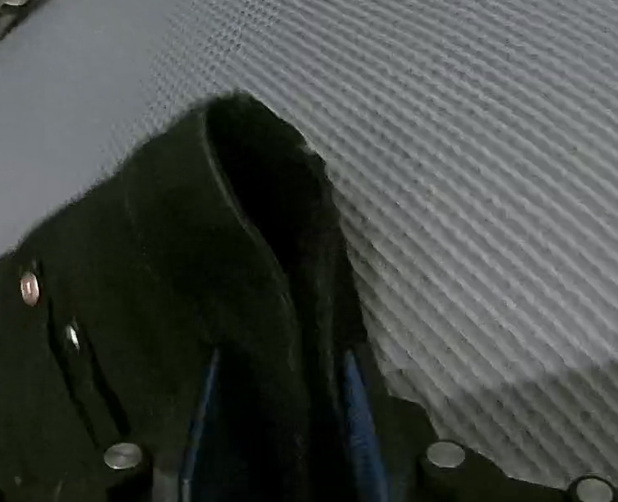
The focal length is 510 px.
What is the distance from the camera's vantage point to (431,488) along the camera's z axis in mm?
76

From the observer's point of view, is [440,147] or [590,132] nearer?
[590,132]

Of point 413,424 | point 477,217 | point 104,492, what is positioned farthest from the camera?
point 477,217

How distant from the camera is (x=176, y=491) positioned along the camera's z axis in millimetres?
76

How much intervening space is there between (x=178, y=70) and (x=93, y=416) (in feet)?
0.57

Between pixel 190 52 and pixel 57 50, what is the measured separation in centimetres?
16.6

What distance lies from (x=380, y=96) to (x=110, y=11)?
23.4 centimetres

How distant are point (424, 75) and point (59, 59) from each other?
284 millimetres

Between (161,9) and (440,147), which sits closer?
(440,147)

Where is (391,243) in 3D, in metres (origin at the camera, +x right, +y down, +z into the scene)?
(0.027, -0.002, 0.162)

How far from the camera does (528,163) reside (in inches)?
5.69

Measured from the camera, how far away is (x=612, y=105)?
0.14 meters

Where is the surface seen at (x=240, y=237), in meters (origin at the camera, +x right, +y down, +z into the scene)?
(-0.017, -0.003, 0.125)

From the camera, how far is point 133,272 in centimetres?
14.6

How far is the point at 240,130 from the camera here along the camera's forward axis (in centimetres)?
14.0

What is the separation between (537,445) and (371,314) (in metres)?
0.07

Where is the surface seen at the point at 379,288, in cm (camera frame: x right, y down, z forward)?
(2.2, 1.2, 16.0)

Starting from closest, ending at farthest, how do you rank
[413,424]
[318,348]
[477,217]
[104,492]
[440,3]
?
[104,492] → [413,424] → [318,348] → [477,217] → [440,3]

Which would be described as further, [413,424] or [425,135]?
[425,135]

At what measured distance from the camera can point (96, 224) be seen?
154 mm

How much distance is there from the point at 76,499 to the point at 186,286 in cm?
7.5

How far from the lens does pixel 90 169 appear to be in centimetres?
25.5

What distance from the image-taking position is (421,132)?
16.7cm
